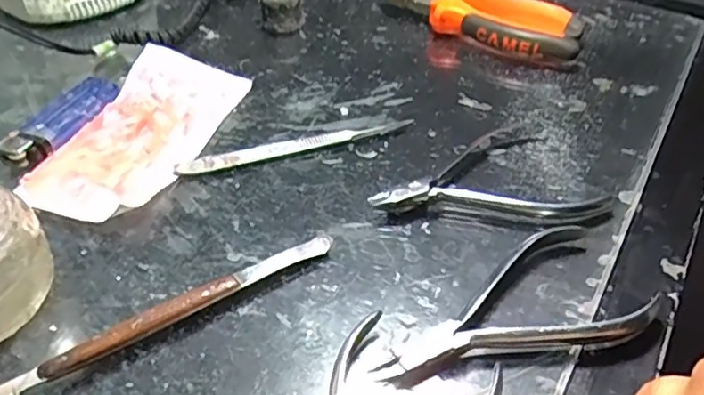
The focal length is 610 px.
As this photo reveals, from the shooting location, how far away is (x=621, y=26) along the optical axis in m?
0.468

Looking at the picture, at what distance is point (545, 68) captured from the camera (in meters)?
0.416

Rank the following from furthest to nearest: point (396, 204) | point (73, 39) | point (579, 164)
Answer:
point (73, 39) → point (579, 164) → point (396, 204)

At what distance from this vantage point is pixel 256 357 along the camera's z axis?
25.2cm

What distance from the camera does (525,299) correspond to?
0.272 metres

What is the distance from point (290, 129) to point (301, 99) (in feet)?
0.113

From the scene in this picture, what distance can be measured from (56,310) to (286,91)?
0.196 meters

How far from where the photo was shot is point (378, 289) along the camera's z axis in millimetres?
278

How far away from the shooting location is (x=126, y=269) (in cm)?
28.5

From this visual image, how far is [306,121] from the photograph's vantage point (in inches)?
14.74

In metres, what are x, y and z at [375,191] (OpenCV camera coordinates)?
(0.013, -0.003, 0.327)

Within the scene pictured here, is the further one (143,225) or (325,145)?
(325,145)

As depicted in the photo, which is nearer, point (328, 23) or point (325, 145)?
point (325, 145)

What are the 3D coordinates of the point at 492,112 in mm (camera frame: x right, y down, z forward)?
(87, -53, 381)

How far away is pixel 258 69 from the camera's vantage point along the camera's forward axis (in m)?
0.418

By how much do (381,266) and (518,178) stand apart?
0.099 meters

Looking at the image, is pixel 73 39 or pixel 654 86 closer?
pixel 654 86

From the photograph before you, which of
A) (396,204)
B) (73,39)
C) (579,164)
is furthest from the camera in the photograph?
(73,39)

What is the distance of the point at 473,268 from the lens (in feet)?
0.939

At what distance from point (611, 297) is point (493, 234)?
0.196ft

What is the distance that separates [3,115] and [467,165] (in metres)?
0.282

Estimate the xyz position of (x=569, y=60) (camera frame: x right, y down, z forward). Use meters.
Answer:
(0.147, -0.092, 0.414)

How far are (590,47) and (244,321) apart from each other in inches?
12.86
